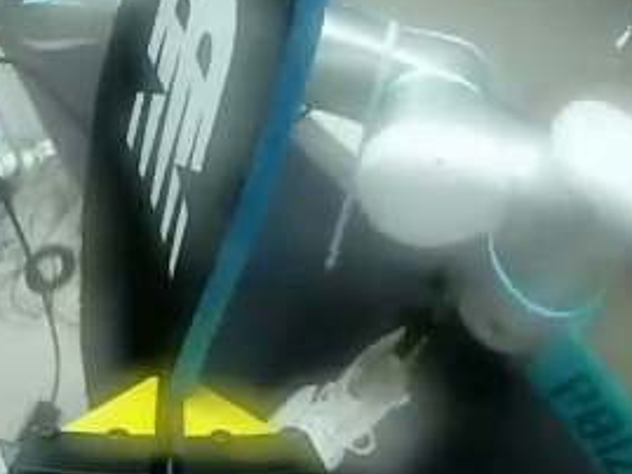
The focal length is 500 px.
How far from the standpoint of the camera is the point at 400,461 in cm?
62.5

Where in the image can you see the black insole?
[196,99]

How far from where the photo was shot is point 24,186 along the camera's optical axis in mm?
1794

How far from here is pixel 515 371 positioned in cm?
68.6

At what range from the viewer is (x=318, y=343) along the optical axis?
71.3cm

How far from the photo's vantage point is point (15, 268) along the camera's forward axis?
1.601 meters

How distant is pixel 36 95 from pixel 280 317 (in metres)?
0.804

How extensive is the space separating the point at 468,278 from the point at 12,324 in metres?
1.638

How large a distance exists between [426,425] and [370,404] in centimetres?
11.6

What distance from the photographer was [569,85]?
2155mm

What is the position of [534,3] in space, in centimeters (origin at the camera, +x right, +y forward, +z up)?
(137.7, 249.8, 128.8)

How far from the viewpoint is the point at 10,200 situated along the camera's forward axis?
1.747 metres

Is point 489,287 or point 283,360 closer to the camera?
point 489,287

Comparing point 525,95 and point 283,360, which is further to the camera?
point 525,95

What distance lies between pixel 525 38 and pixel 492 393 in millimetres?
2245

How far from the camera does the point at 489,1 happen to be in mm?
2490

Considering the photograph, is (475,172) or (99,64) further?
(99,64)

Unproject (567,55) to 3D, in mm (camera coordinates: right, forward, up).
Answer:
(1396, 2271, 890)
